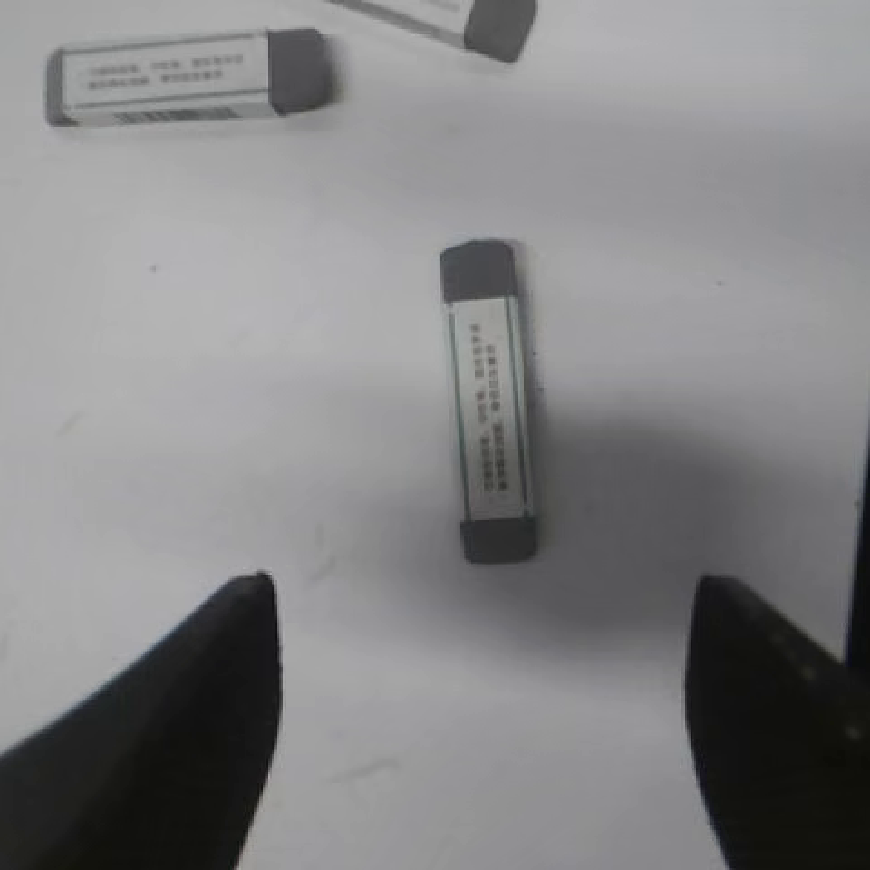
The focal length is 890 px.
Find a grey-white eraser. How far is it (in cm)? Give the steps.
Location: (252, 73)
Edges: (46, 86), (330, 69)
Size in the image = √((330 − 46)² + (86 − 69)²) = 285 px
Actual size ≈ 6.5 cm
Depth = focal length × actual size / size in the image = 890 × 6.5 / 285 = 20.3 cm
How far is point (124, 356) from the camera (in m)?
0.200
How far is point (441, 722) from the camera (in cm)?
19.1
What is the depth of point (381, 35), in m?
0.197
